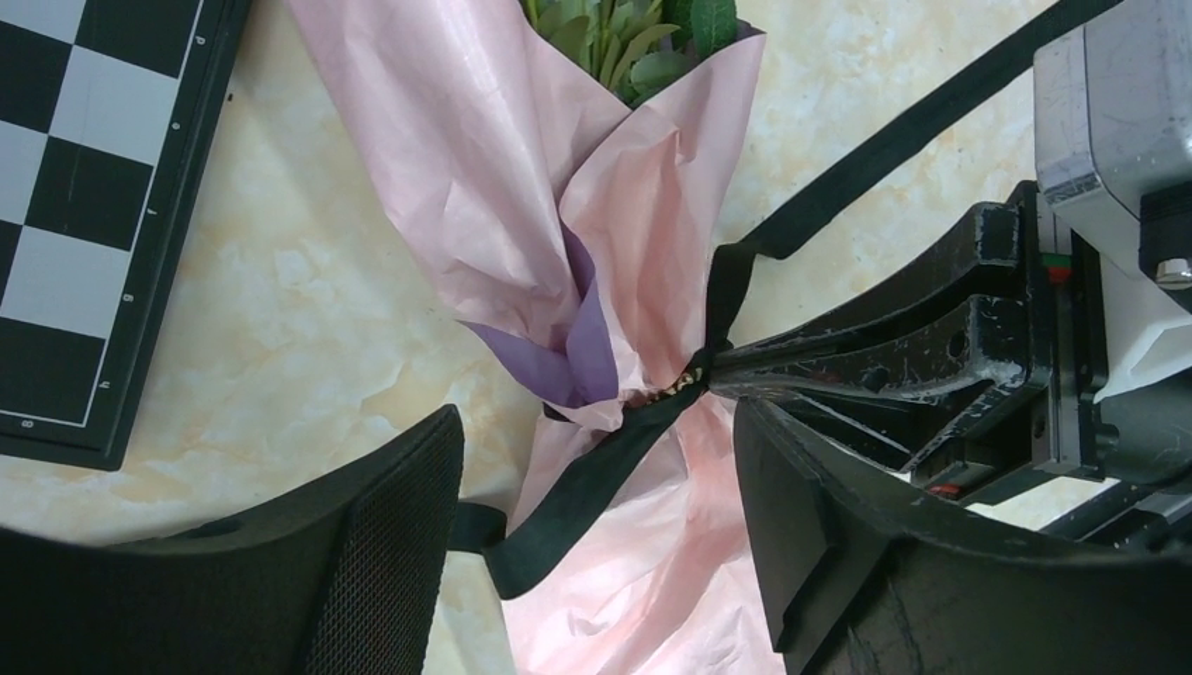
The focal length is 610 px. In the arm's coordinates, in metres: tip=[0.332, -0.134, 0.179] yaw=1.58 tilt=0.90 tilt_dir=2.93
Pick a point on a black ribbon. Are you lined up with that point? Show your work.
Black ribbon: at (523, 554)
Going straight down, the gripper lands at: (548, 388)
Offset right in the picture ≈ -0.009 m
Offset up in the picture ≈ -0.065 m
Picture right, in the arm's axes = (cos(yaw), sin(yaw)) = (cos(1.58), sin(1.58)) = (-0.009, 1.000)
Picture up, in the arm's axes = (-sin(yaw), cos(yaw)) = (-1.000, -0.009)
Move = offset right · picture right + offset up · picture up = -0.009 · (-0.009, 1.000) + (-0.065) · (-1.000, -0.009) = (0.065, -0.008) m
Target = tip + move = (0.332, -0.134) + (0.065, -0.008) = (0.397, -0.142) m
Length of the move = √(0.065² + (-0.008)²) = 0.065 m
Lined up (within 0.02 m)? 0.065 ≥ 0.02, so no
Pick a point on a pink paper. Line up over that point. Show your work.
Pink paper: at (470, 85)
Going straight down, the gripper lands at: (548, 388)
Offset right in the picture ≈ -0.030 m
Offset up in the picture ≈ 0.094 m
Picture right, in the arm's axes = (cos(yaw), sin(yaw)) = (cos(1.58), sin(1.58)) = (-0.009, 1.000)
Picture up, in the arm's axes = (-sin(yaw), cos(yaw)) = (-1.000, -0.009)
Move = offset right · picture right + offset up · picture up = -0.030 · (-0.009, 1.000) + 0.094 · (-1.000, -0.009) = (-0.094, -0.031) m
Target = tip + move = (0.332, -0.134) + (-0.094, -0.031) = (0.238, -0.165) m
Length of the move = √((-0.094)² + (-0.031)²) = 0.099 m
Already lined up (within 0.02 m)? 0.099 ≥ 0.02, so no
